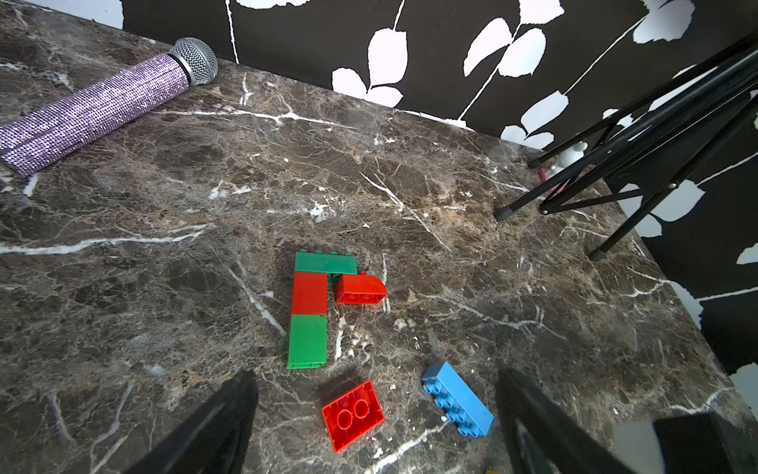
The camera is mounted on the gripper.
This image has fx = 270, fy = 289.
Suppose a robot must pull the sequinned microphone, not push it, so it lines up with the image centre. Which side of the sequinned microphone should the gripper hold, left or right?
a: left
b: right
b

Cropping away the half of the image without the sequinned microphone, which half would be kept, right or left?
a: right
b: left
b

